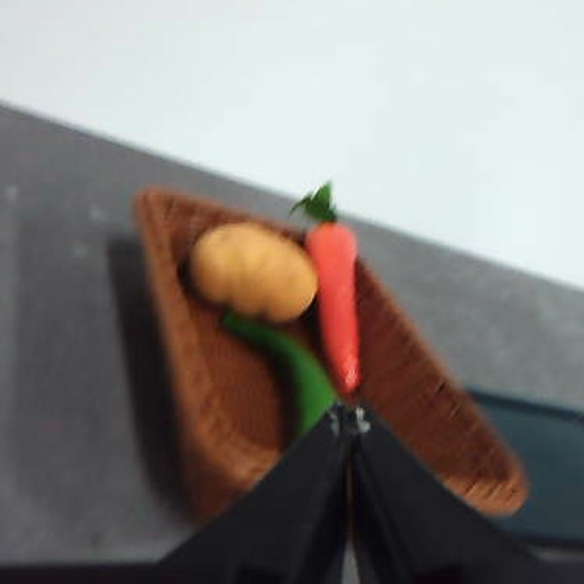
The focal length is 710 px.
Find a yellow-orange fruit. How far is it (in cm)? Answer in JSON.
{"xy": [250, 269], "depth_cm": 48.0}
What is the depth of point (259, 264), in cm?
48.2
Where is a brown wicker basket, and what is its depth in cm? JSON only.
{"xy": [417, 394], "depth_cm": 45.8}
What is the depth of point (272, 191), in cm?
83.0
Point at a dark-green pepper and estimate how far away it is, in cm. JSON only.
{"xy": [292, 366], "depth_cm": 44.4}
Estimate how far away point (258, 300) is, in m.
0.489
